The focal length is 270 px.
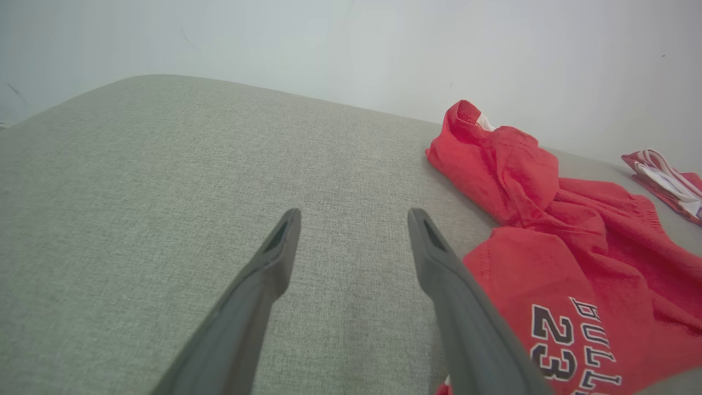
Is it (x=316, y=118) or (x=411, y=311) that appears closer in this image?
(x=411, y=311)

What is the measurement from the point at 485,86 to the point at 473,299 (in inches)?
25.53

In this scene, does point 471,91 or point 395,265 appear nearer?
point 395,265

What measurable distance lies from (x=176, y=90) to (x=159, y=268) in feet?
1.00

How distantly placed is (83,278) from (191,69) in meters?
0.57

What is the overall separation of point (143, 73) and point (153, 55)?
0.169 feet

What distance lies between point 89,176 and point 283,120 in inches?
7.63

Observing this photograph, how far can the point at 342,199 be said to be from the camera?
0.23 m

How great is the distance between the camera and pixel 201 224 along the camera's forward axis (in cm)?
18.9

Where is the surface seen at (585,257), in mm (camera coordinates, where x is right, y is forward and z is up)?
(173, 190, -36)

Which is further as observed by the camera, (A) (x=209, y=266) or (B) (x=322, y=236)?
(B) (x=322, y=236)

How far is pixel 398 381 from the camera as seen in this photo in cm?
14.5

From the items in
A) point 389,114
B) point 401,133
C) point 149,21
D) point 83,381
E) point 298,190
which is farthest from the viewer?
point 149,21

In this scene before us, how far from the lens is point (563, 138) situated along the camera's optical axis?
64.4cm

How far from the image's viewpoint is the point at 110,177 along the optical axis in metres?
0.21

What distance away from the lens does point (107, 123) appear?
26.3 cm

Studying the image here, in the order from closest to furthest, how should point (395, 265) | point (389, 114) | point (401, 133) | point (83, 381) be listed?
1. point (83, 381)
2. point (395, 265)
3. point (401, 133)
4. point (389, 114)

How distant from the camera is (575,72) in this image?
554 mm

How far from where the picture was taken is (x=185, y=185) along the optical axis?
0.21 m

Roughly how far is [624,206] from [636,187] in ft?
0.80

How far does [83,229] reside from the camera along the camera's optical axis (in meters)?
0.17

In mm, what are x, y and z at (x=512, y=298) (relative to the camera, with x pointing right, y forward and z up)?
(98, 159, -55)

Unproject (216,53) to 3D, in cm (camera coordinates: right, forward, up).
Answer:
(-28.7, 54.3, 32.8)
